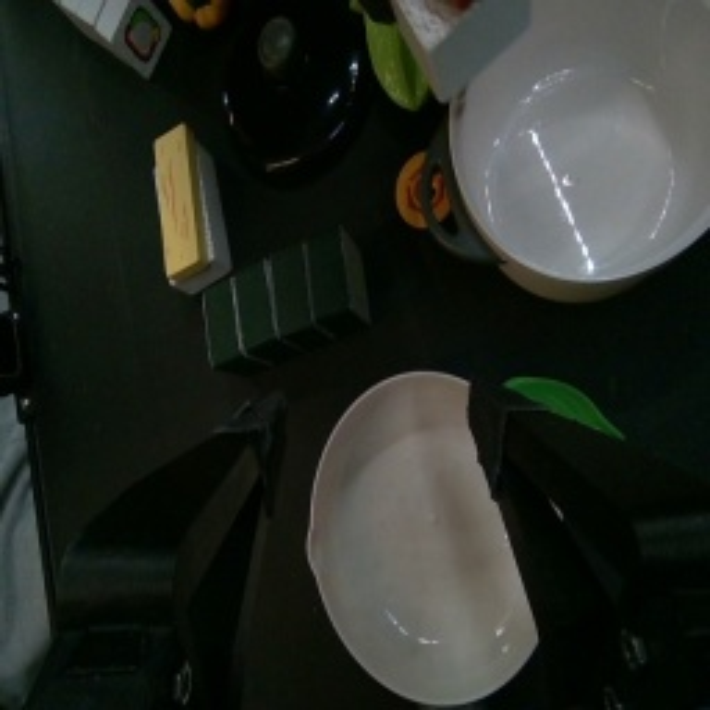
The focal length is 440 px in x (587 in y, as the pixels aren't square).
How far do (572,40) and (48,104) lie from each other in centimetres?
43.2

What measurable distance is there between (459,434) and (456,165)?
0.10 meters

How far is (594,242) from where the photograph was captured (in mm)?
225

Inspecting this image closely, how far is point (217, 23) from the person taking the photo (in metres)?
0.33

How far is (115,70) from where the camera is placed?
14.61 inches

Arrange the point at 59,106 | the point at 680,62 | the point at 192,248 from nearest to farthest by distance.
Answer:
the point at 680,62, the point at 192,248, the point at 59,106

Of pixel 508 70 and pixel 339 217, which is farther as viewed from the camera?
pixel 339 217

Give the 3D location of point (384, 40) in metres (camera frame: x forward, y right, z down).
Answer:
(0.252, 0.016, -0.136)

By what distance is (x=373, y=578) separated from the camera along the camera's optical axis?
0.769 feet

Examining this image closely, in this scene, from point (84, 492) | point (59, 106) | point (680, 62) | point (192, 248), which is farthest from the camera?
point (59, 106)

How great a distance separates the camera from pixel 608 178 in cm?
22.7

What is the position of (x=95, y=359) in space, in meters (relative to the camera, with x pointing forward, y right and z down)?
(0.333, -0.202, 0.004)

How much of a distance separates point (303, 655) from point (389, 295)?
165 mm

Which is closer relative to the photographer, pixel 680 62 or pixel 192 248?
pixel 680 62

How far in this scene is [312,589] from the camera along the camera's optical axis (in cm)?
25.3

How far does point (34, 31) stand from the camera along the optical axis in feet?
1.37

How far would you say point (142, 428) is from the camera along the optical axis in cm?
30.9

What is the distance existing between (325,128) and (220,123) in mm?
98

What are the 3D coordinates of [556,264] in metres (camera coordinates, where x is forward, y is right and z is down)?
(0.229, 0.105, -0.035)

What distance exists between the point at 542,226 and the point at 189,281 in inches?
8.62

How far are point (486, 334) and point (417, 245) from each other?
0.188 ft

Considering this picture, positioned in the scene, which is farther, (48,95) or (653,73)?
(48,95)

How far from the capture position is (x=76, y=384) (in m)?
0.34
